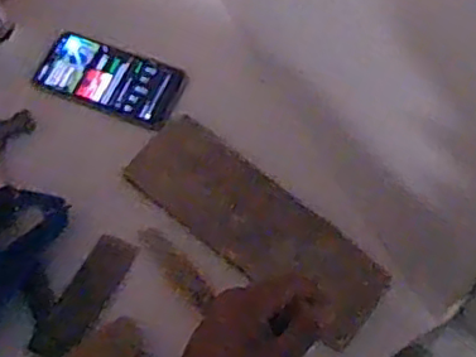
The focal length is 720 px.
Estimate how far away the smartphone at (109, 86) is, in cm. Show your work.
Opposite edges: (44, 56), (177, 104)
Real size parallel to the image plane ~ 16.5 cm
Size in the image = sqrt((177 - 44)**2 + (104 - 56)**2) = 141 px
Depth = focal length * real size / size in the image = 720 * 16.5 / 141 = 84.3 cm
